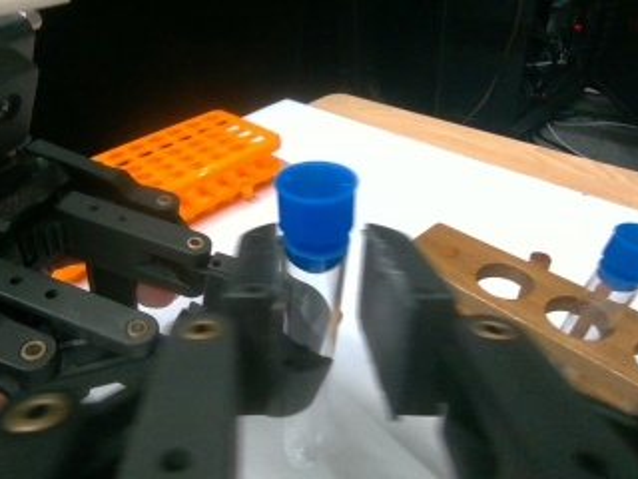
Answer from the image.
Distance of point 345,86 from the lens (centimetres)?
It's about 164.2 cm away.
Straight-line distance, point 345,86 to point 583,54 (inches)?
Looks like 37.9 in.
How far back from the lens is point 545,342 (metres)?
The depth is 0.169 m.
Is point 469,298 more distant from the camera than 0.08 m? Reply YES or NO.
YES.
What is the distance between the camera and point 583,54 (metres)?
Approximately 1.798 m.
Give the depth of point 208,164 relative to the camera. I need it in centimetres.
The depth is 38.0 cm.
